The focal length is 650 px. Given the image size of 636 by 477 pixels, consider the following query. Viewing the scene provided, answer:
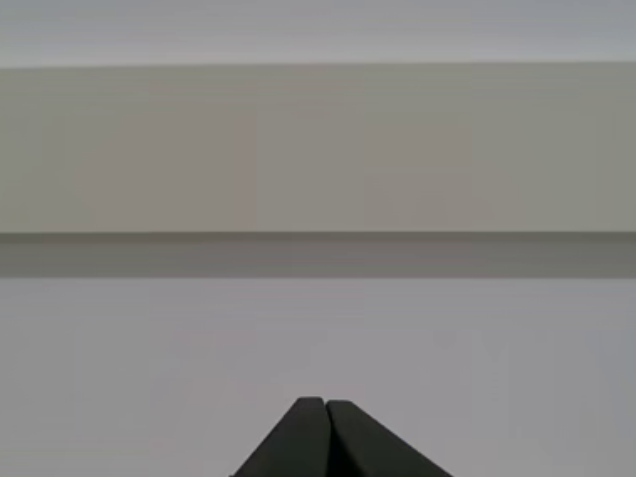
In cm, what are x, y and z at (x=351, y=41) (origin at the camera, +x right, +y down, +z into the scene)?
(2.3, -13.7, 47.2)

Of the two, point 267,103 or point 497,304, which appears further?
point 497,304

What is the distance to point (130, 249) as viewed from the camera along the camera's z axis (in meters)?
0.520

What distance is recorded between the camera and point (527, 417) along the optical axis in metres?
0.567

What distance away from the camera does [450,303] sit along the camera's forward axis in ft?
1.769

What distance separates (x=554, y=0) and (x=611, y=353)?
0.927ft

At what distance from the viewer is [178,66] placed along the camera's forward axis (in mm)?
450

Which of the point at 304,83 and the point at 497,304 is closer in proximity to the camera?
the point at 304,83

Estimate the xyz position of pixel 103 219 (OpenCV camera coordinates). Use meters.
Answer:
(-0.158, -0.014, 0.472)

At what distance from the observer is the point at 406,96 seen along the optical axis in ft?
1.510

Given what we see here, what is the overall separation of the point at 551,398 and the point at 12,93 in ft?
1.613

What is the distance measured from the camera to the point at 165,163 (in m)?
0.464

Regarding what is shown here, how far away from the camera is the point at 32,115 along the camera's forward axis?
0.453 m

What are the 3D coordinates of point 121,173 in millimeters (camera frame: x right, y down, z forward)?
(-141, -46, 465)

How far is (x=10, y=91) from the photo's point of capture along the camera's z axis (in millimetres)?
448

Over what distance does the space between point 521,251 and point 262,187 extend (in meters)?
0.214

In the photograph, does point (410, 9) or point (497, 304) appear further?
point (497, 304)

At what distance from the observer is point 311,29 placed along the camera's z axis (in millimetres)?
470

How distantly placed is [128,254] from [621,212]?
1.228 feet

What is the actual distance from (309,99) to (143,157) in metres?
0.123

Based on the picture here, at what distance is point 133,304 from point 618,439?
0.438 meters
